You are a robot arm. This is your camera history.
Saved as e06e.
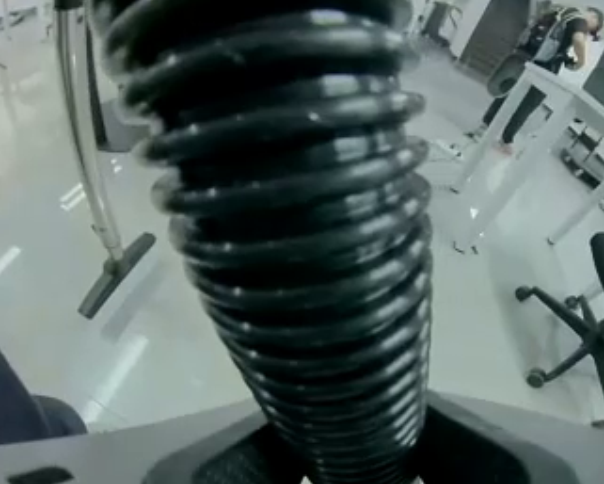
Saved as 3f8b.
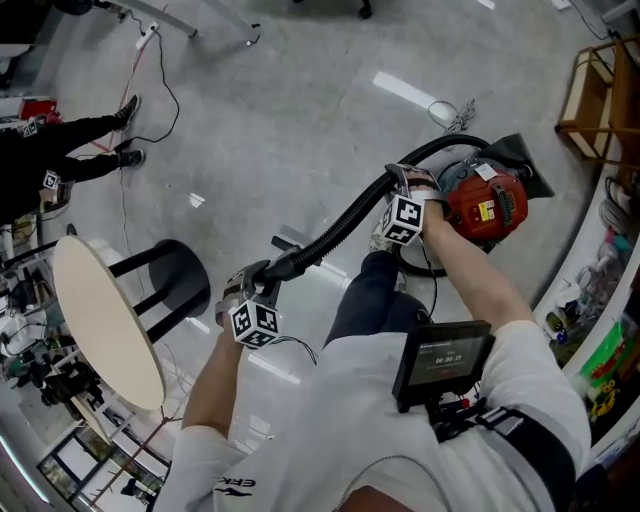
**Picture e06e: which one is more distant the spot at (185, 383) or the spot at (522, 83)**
The spot at (522, 83).

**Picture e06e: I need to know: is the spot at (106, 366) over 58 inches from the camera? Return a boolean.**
False

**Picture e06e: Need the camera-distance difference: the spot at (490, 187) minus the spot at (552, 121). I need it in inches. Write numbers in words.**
Thirty-five inches.

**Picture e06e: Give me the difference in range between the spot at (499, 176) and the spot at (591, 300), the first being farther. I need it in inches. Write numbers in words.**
Twenty-seven inches.

